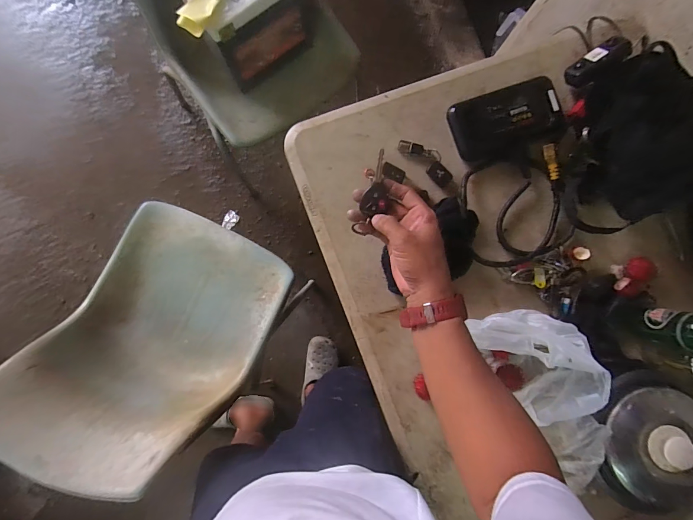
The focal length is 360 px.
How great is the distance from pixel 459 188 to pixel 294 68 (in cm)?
59.5

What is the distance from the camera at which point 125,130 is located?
1.327m

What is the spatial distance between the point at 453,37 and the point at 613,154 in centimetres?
102.2

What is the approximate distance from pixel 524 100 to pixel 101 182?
1.389 meters

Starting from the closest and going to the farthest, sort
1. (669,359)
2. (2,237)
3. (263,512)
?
(263,512) → (669,359) → (2,237)

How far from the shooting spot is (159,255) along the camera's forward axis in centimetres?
92.6

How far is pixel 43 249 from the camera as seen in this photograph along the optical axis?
4.199ft

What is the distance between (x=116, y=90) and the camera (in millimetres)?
1353

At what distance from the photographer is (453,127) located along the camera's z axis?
67.4 cm

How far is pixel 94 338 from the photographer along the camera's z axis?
81.3 cm

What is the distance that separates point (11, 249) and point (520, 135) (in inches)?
65.23

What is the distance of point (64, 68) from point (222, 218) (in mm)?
824

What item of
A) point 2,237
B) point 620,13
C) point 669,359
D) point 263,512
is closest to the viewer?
point 263,512

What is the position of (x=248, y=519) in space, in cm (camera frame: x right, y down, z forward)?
(-9.6, 25.4, 34.9)

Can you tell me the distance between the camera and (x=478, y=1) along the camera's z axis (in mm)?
1297

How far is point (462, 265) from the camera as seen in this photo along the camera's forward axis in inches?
26.29

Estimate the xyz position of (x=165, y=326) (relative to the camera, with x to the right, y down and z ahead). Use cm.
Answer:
(-46.1, 16.9, 90.9)

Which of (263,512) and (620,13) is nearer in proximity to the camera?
(263,512)

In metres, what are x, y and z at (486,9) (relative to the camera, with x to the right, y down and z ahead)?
(0.506, -0.909, 1.292)

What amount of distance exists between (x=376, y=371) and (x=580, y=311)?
41.1 centimetres

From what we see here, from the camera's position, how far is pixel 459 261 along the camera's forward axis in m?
0.668

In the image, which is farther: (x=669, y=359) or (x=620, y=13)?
(x=620, y=13)

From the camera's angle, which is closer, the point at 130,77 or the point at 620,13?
the point at 620,13
